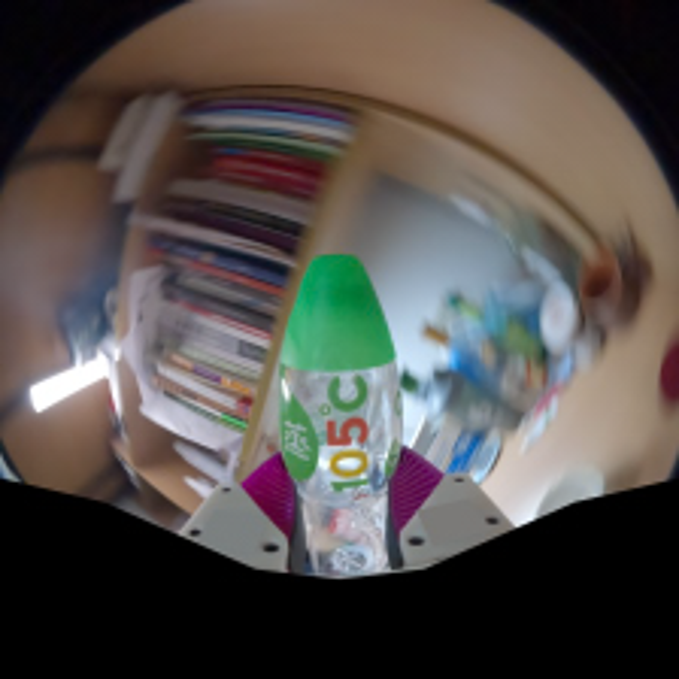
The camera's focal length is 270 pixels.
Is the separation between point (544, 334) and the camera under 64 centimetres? Yes.
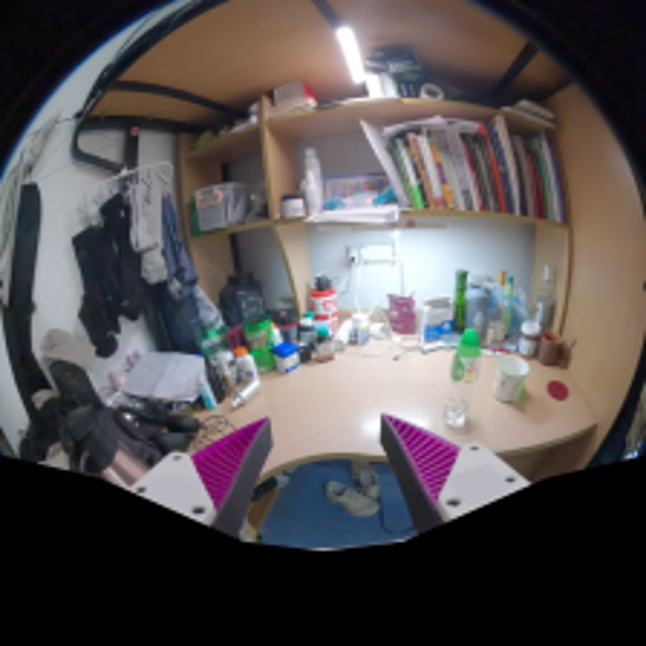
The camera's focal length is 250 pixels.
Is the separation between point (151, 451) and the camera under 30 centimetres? No.
